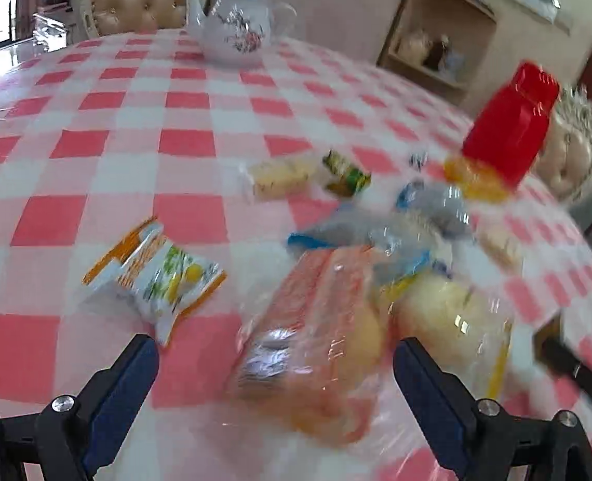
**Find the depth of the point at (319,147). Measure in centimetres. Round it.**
36 centimetres

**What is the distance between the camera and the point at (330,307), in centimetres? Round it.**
14 centimetres

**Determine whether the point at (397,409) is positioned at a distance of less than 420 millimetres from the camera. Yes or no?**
Yes

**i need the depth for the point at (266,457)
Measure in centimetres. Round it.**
13 centimetres

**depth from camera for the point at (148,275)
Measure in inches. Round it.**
6 inches

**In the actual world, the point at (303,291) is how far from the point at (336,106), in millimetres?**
408 millimetres

